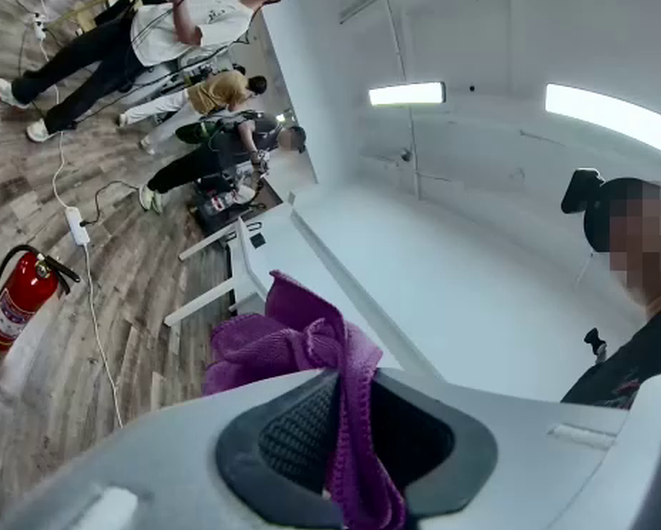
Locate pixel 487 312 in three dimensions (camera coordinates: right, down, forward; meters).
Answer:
(1.219, 0.378, 1.421)

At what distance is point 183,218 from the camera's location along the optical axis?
8.144 ft

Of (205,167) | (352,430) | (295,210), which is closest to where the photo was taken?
(352,430)

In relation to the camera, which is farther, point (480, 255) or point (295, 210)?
point (295, 210)

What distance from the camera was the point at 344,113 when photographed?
135.43 inches

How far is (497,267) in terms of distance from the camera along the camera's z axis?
1665 mm

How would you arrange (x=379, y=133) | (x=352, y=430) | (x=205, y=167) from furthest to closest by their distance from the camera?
(x=379, y=133) → (x=205, y=167) → (x=352, y=430)

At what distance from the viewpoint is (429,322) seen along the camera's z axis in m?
1.565

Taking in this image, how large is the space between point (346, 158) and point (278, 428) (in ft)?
14.595

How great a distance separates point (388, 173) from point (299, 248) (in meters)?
1.925

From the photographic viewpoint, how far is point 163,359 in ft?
3.500

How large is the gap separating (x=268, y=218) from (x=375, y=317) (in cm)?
307.4

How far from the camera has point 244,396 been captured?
77mm

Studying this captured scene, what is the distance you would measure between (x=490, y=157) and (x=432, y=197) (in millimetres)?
989

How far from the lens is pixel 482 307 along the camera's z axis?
147.4 centimetres

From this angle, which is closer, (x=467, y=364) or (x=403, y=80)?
(x=467, y=364)

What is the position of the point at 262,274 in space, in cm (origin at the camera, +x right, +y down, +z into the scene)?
(-51.8, 7.1, 162.3)

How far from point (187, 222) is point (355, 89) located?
345.8 cm

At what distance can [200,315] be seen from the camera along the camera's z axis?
1817mm

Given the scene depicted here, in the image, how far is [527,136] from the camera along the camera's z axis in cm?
136.2

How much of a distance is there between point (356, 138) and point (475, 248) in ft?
10.169

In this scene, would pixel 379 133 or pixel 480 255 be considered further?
pixel 379 133

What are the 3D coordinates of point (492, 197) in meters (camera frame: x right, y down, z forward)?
(1.734, -0.736, 1.917)
